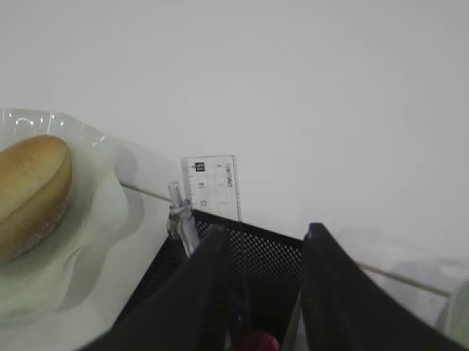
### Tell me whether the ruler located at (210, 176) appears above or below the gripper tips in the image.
above

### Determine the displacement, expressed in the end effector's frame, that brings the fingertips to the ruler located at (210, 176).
26 millimeters to the left, then 26 millimeters down, then 87 millimeters forward

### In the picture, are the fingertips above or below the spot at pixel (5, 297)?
above

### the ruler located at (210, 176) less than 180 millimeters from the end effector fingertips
yes

